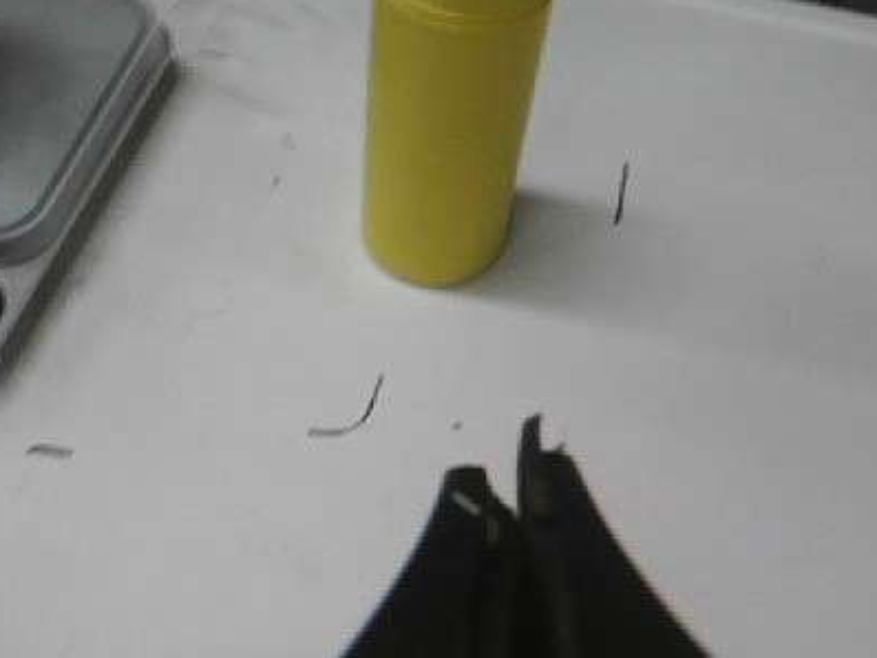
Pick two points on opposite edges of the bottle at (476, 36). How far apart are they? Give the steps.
Real size ≈ 5.7 cm
Edges: (371, 31), (541, 40)
Apparent size = sqrt((541 - 371)^2 + (40 - 31)^2) = 170 px
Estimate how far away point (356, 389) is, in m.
0.426
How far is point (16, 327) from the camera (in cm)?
42.4
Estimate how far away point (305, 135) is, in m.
0.507
